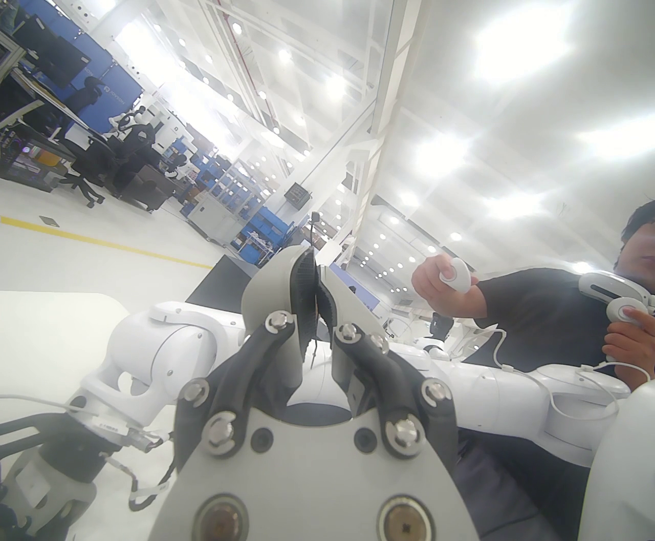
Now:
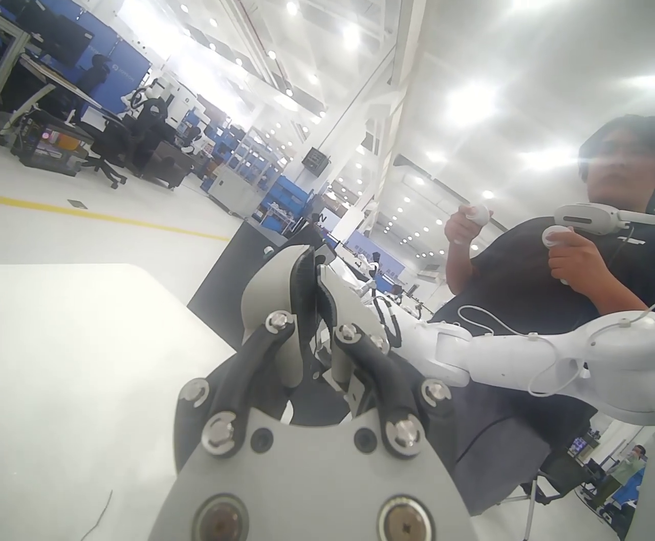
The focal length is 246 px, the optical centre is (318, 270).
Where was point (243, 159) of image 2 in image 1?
[227, 188]
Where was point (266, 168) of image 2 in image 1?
[248, 198]
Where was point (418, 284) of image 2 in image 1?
[392, 318]
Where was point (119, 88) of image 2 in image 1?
[108, 109]
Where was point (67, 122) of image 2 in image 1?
[51, 138]
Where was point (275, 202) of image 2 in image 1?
[255, 231]
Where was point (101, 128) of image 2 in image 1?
[84, 146]
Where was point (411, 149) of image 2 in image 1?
[387, 191]
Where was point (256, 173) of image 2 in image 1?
[238, 202]
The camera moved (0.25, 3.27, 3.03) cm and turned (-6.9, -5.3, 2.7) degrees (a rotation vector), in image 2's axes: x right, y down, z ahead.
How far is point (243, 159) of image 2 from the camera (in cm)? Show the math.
Match in image 1: (227, 188)
Lens distortion: small
Without the rotation = (227, 188) rotated by (6.9, 5.3, -2.7) degrees = (244, 161)
Parallax in y = 161 − 159 = 2 px, too small to triangulate
Depth by eye ≈ 535.7 cm
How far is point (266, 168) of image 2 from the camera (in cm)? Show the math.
Match in image 1: (248, 198)
Lens distortion: small
Without the rotation = (248, 198) rotated by (6.9, 5.3, -2.7) degrees = (266, 170)
Parallax in y = 170 − 168 = 2 px, too small to triangulate
Depth by eye ≈ 542.7 cm
